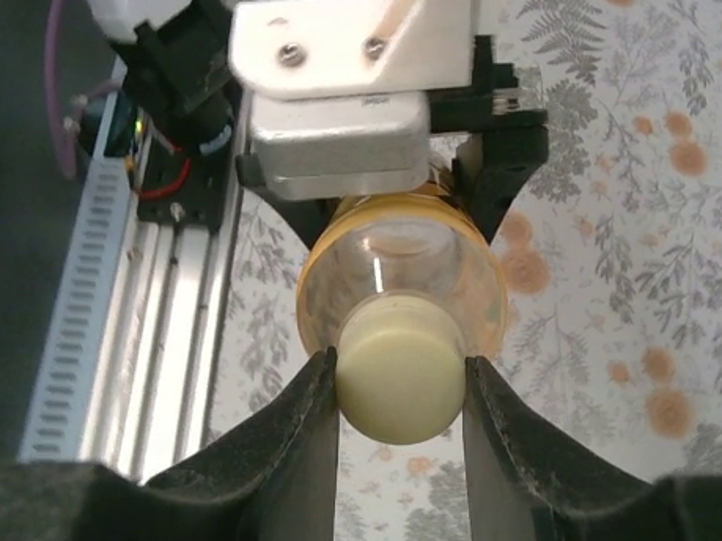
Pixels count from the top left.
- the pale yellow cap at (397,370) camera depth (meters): 0.13
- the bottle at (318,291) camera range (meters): 0.17
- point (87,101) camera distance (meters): 0.58
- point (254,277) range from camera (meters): 0.53
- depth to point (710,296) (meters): 0.54
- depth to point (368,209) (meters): 0.17
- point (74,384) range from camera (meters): 0.50
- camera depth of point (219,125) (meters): 0.55
